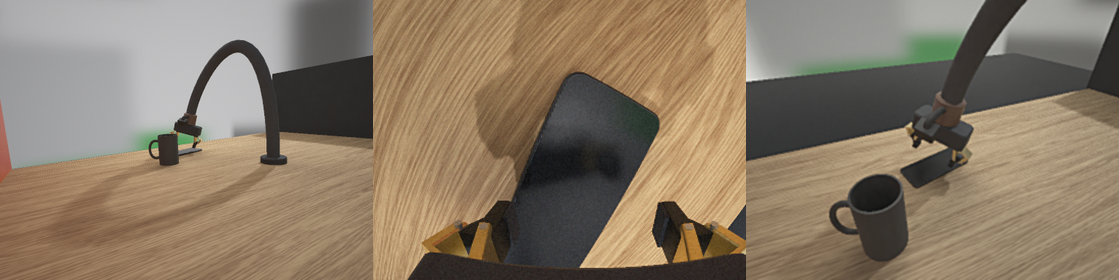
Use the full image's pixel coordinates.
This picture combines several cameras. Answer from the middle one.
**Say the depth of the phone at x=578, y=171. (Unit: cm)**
I'd estimate 13.8 centimeters.

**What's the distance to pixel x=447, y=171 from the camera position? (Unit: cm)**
The camera is 13.4 centimeters from pixel x=447, y=171.

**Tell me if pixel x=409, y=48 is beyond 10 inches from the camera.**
no

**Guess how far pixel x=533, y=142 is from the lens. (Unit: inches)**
Its depth is about 5.4 inches.

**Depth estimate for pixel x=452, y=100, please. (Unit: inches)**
Looks like 4.9 inches.

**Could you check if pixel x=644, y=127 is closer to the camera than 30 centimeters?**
yes

